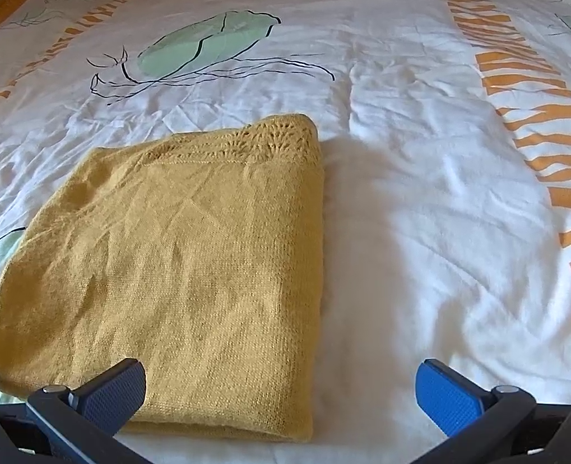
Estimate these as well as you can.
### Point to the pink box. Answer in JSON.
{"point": null}

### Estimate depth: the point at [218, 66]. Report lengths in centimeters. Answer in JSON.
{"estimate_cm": 50.2}

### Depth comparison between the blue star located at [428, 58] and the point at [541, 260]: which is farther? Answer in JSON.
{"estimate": null}

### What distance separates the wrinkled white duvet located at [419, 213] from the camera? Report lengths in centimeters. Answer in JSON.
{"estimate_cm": 24.9}

